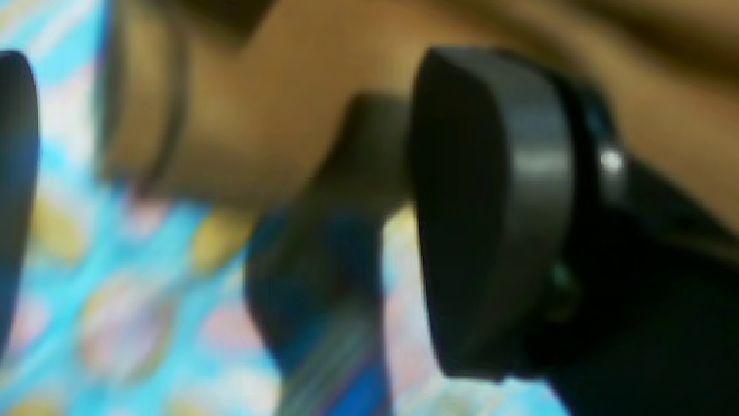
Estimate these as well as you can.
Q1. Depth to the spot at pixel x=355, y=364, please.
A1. 14.2 cm

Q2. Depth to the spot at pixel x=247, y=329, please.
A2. 13.3 cm

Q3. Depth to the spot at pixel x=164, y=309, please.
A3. 12.7 cm

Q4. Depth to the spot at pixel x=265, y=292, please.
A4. 13.5 cm

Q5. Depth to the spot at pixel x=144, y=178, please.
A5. 12.6 cm

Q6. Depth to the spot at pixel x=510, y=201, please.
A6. 8.2 cm

